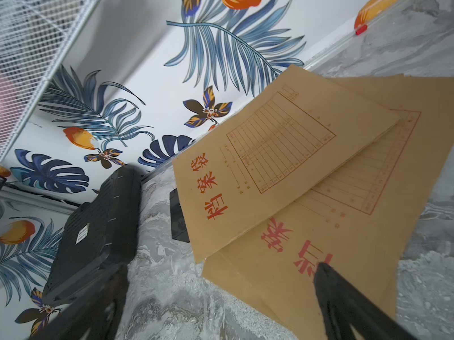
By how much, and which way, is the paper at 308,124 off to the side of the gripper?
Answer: It comes to 0.144 meters to the right.
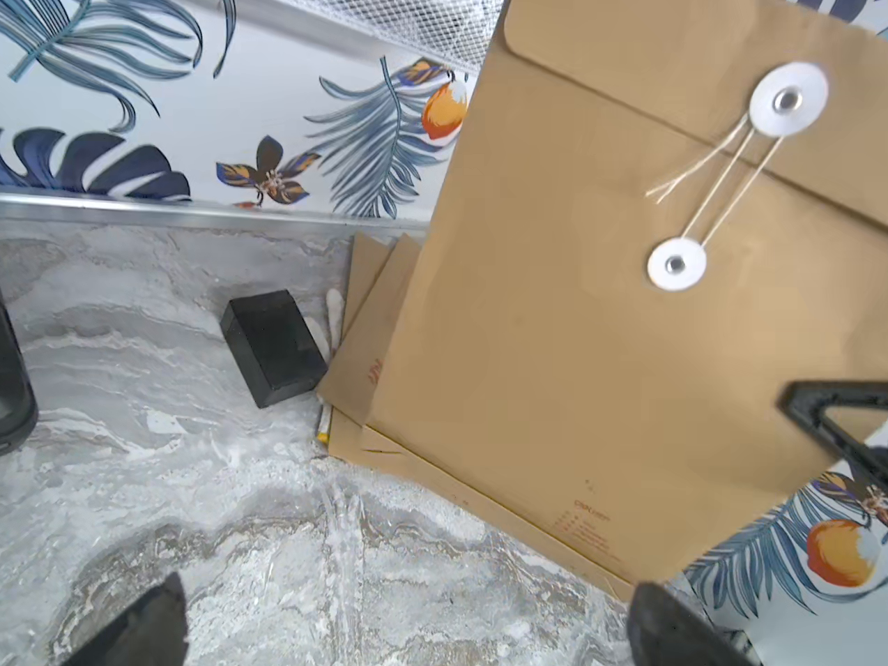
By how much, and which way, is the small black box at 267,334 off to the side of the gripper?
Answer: It comes to 0.143 meters to the left.
